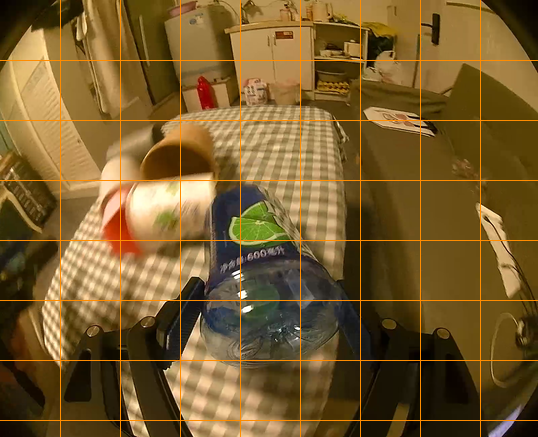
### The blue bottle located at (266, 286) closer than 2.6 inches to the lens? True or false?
false

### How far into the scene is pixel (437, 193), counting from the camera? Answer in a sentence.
Measured from the camera, pixel (437, 193) is 18.7 inches away.

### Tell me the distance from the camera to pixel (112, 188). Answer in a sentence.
The photo places pixel (112, 188) at a depth of 6.9 inches.

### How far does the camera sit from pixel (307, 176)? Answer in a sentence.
The estimated depth of pixel (307, 176) from the camera is 9.8 inches.

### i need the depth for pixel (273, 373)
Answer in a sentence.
From where the picture was taken, pixel (273, 373) is about 4.9 inches away.

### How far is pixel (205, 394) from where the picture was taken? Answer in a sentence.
The depth of pixel (205, 394) is 4.6 inches.

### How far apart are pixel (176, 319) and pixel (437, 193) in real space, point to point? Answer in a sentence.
The actual distance between pixel (176, 319) and pixel (437, 193) is close to 27.6 inches.

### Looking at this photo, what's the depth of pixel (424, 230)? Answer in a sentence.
As far as I can tell, pixel (424, 230) is 16.3 inches from the camera.

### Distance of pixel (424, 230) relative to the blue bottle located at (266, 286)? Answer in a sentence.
The direct distance between the blue bottle located at (266, 286) and pixel (424, 230) works out to 19.9 inches.

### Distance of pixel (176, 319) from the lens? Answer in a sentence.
Seen from the camera, pixel (176, 319) lies at a depth of 2.9 inches.

